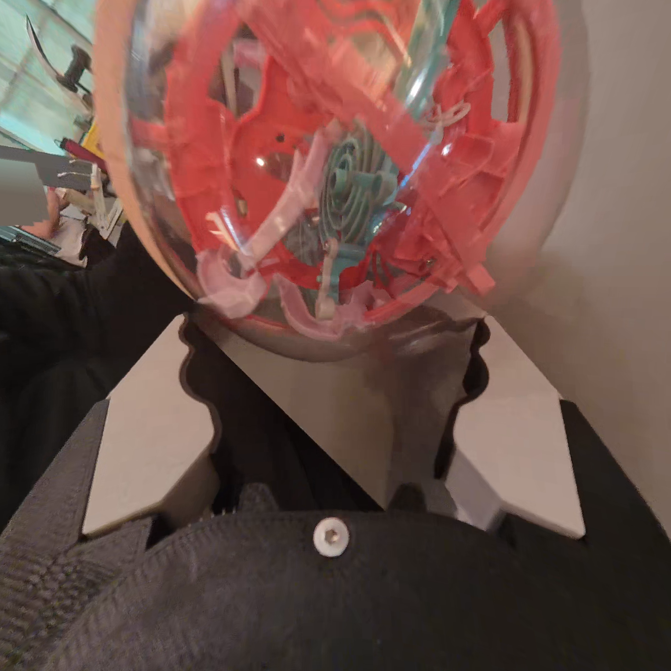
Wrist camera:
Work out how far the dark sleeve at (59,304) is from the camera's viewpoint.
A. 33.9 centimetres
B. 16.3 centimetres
A
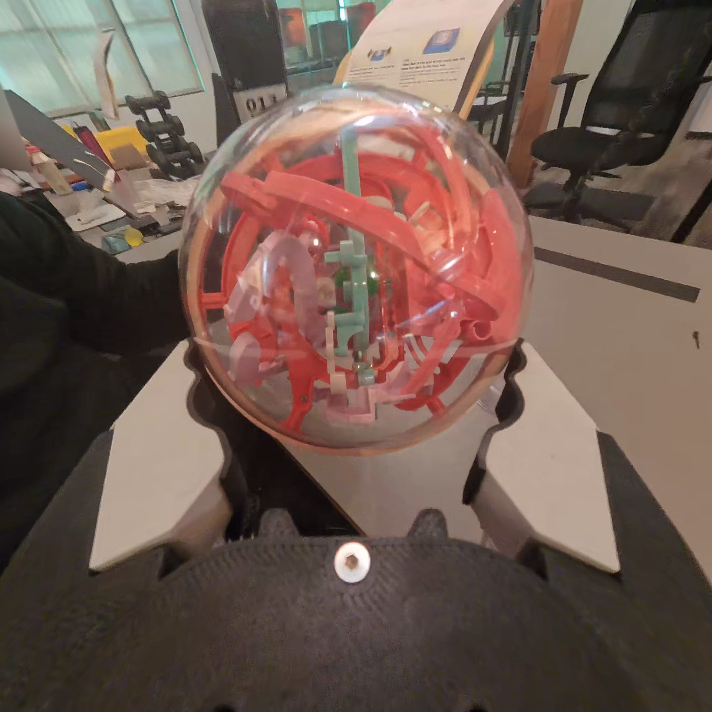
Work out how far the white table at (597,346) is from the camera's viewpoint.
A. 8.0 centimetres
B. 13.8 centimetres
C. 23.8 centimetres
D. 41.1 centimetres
D
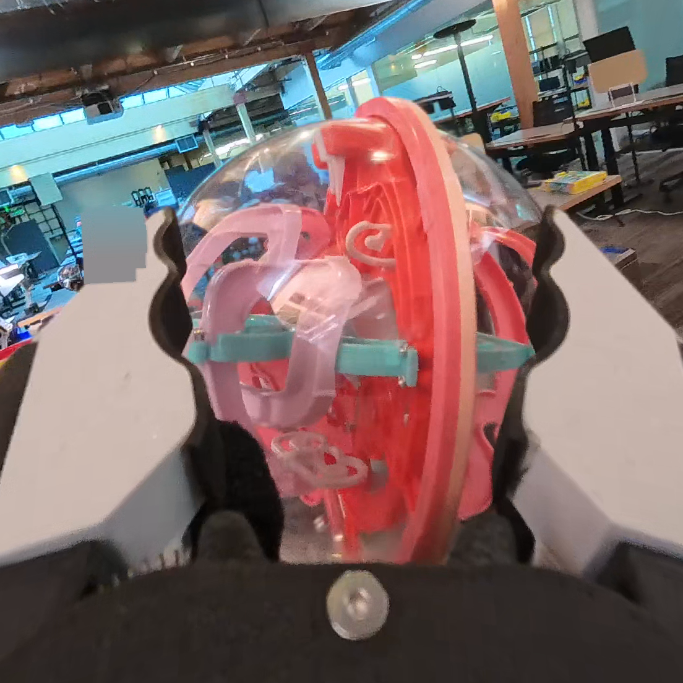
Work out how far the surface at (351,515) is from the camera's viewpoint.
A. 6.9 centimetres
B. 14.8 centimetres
B
